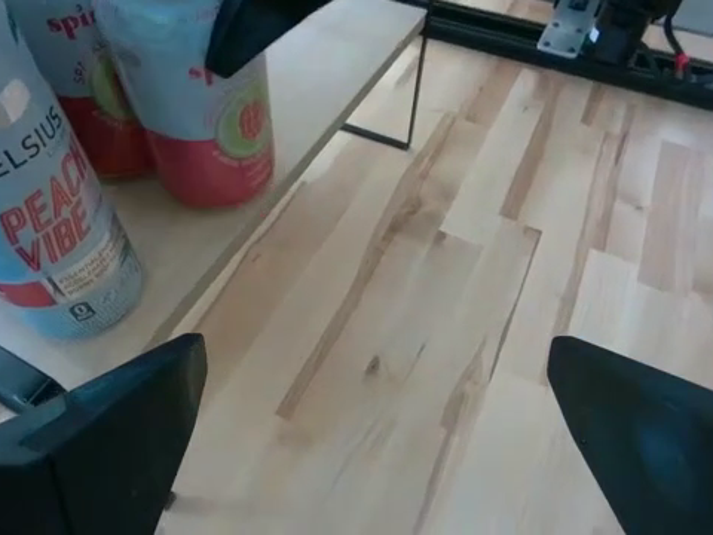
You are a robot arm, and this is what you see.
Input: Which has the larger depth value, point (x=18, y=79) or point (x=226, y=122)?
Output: point (x=226, y=122)
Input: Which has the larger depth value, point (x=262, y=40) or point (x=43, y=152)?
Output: point (x=262, y=40)
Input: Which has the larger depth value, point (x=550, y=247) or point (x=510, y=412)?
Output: point (x=550, y=247)
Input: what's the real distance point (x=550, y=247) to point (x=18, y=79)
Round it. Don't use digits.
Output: seventeen inches
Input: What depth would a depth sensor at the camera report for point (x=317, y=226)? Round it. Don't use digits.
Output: eighteen inches
